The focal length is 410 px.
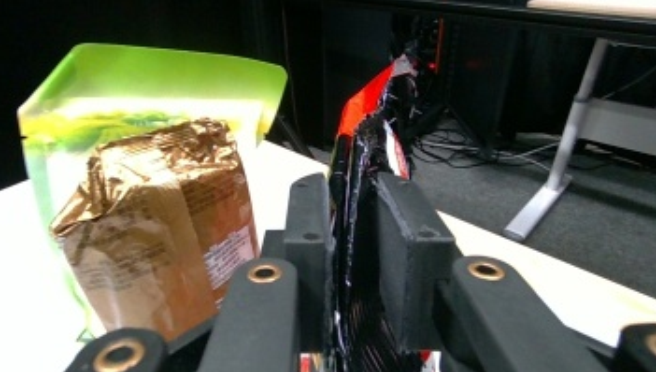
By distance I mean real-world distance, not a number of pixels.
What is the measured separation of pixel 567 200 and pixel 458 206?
16.18 inches

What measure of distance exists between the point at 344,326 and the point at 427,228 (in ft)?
0.105

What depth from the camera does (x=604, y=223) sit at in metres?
1.440

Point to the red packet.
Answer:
[369, 114]

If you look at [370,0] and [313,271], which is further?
[370,0]

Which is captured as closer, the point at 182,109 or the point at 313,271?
the point at 313,271

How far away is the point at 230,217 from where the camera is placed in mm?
200

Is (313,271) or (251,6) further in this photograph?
(251,6)

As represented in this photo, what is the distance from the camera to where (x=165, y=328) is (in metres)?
0.197

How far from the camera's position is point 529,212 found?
4.761ft

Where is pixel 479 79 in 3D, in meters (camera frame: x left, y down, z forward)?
(-0.613, -0.433, 1.657)

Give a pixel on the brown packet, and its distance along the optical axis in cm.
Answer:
[163, 215], 17.6 cm

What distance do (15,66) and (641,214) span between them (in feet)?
6.612

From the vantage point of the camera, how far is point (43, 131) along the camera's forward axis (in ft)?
0.738

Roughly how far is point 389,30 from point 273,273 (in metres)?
1.522

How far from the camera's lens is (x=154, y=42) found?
4.071 ft

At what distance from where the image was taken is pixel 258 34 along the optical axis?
1382 mm

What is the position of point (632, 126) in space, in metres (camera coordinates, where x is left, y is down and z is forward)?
(-1.002, -0.197, 1.356)

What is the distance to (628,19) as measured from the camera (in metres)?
0.795
